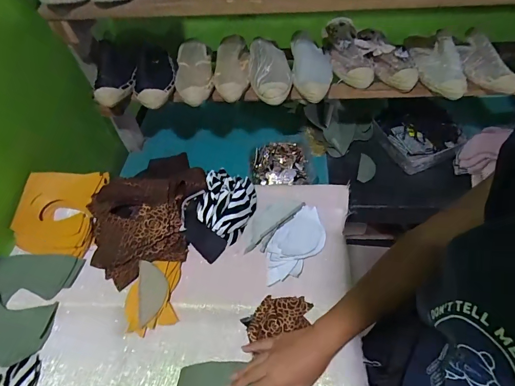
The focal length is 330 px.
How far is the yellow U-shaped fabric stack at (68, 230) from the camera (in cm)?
62.5
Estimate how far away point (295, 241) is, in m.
0.582
